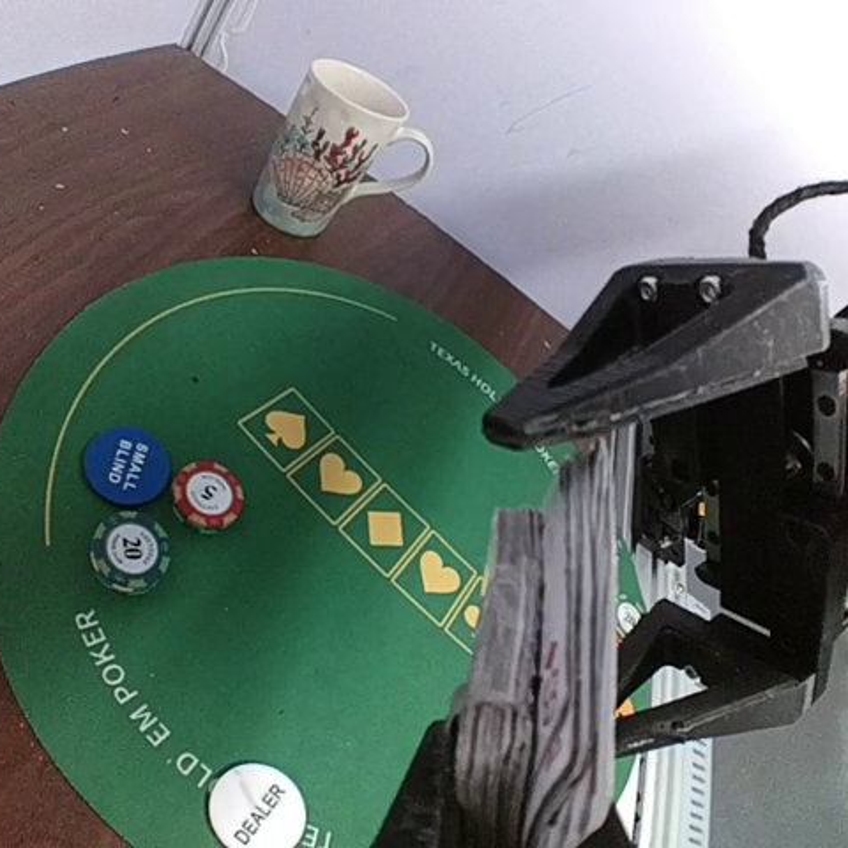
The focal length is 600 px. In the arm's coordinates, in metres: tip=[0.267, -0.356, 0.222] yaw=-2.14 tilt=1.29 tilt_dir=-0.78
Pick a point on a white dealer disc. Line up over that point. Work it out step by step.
White dealer disc: pixel (257, 808)
Where the gripper would land: (504, 746)
Offset right in the image ≈ 0.007 m (as if seen from straight overhead; perspective puts the point's pixel left of the landing spot)
Offset up in the image ≈ 0.009 m (as if seen from straight overhead; perspective puts the point's pixel below the landing spot)
Image right, in the arm's axes = (cos(yaw), sin(yaw)) = (cos(-2.14), sin(-2.14)) = (-0.539, -0.842)
Image up, in the arm's axes = (-sin(yaw), cos(yaw)) = (0.842, -0.539)
Move = offset right × image right + offset up × image up = 0.007 × (-0.539, -0.842) + 0.009 × (0.842, -0.539) = (0.004, -0.011) m
Target = tip + move = (0.267, -0.356) + (0.004, -0.011) = (0.271, -0.367) m
Length of the move = √(0.004² + (-0.011)²) = 0.012 m
Lined up before moving (within 0.02 m)? 0.012 < 0.02, so yes
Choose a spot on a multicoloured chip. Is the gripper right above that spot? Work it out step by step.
Multicoloured chip: pixel (209, 502)
Where the gripper would land: (504, 746)
Offset right in the image ≈ -0.058 m
Offset up in the image ≈ 0.153 m
Image right, in the arm's axes = (cos(yaw), sin(yaw)) = (cos(-2.14), sin(-2.14)) = (-0.539, -0.842)
Image up, in the arm's axes = (-sin(yaw), cos(yaw)) = (0.842, -0.539)
Move = offset right × image right + offset up × image up = -0.058 × (-0.539, -0.842) + 0.153 × (0.842, -0.539) = (0.160, -0.034) m
Target = tip + move = (0.267, -0.356) + (0.160, -0.034) = (0.427, -0.390) m
Length of the move = √(0.160² + (-0.034)²) = 0.164 m
Lined up (within 0.02 m)? 0.164 ≥ 0.02, so no
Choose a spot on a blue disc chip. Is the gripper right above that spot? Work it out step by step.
Blue disc chip: pixel (126, 463)
Where the gripper would land: (504, 746)
Offset right in the image ≈ -0.110 m
Offset up in the image ≈ 0.157 m
Image right, in the arm's axes = (cos(yaw), sin(yaw)) = (cos(-2.14), sin(-2.14)) = (-0.539, -0.842)
Image up, in the arm's axes = (-sin(yaw), cos(yaw)) = (0.842, -0.539)
Move = offset right × image right + offset up × image up = -0.110 × (-0.539, -0.842) + 0.157 × (0.842, -0.539) = (0.191, 0.008) m
Target = tip + move = (0.267, -0.356) + (0.191, 0.008) = (0.458, -0.348) m
Length of the move = √(0.191² + 0.008²) = 0.191 m
Lined up (within 0.02 m)? 0.191 ≥ 0.02, so no
